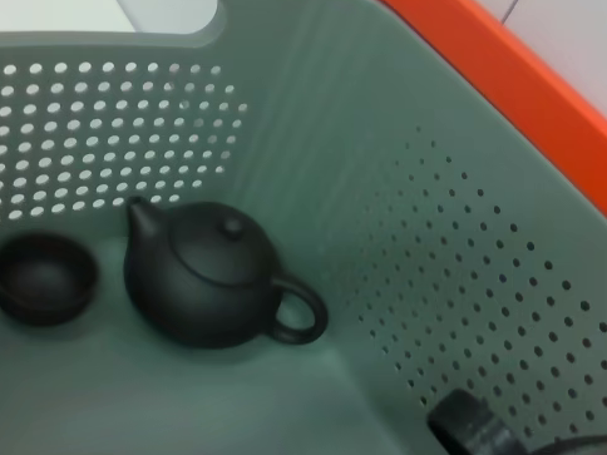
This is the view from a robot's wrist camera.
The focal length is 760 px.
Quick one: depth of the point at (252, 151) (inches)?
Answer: 15.7
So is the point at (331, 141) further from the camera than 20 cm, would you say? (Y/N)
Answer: Y
